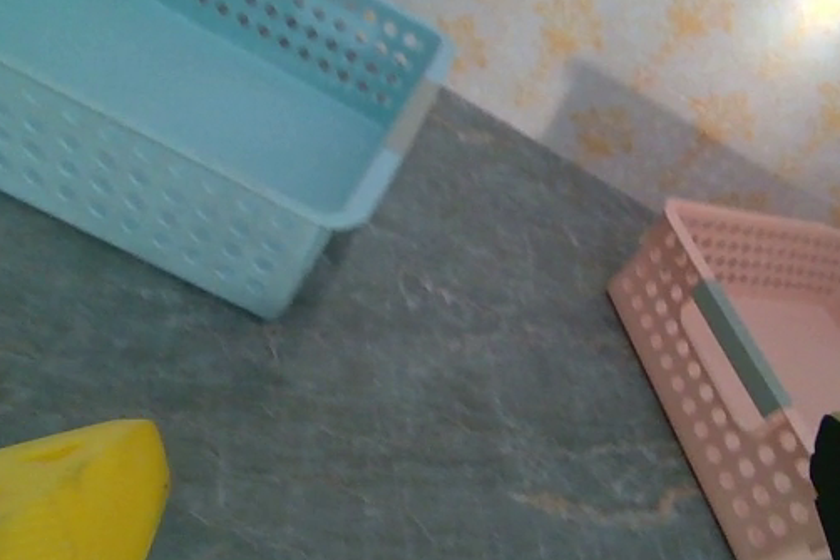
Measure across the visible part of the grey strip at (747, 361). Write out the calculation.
Physical size ≈ 7.6 cm
Edge pixels: (700, 283), (777, 410)
Apparent size = √((777 - 700)² + (410 - 283)²) = 149 px
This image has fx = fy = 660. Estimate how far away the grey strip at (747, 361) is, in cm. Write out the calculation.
Depth = focal length × physical size / apparent size = 660 × 7.6 / 149 = 33.7 cm
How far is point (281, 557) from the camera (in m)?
0.25
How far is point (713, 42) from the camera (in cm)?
49.2
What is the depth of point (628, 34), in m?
0.50
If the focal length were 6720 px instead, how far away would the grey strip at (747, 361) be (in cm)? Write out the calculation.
Depth = focal length × physical size / apparent size = 6720 × 7.6 / 149 = 342.8 cm
